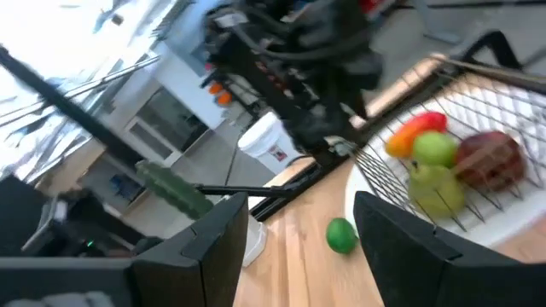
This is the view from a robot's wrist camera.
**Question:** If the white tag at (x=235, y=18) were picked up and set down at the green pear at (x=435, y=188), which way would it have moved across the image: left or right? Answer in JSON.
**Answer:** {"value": "right"}

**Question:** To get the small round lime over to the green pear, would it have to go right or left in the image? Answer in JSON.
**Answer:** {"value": "right"}

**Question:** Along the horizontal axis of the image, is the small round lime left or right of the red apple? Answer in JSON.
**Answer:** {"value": "left"}

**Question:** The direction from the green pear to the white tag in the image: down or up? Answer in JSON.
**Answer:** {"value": "up"}

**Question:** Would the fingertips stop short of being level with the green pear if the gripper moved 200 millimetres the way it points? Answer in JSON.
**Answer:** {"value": true}

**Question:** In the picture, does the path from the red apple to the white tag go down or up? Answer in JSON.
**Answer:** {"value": "up"}

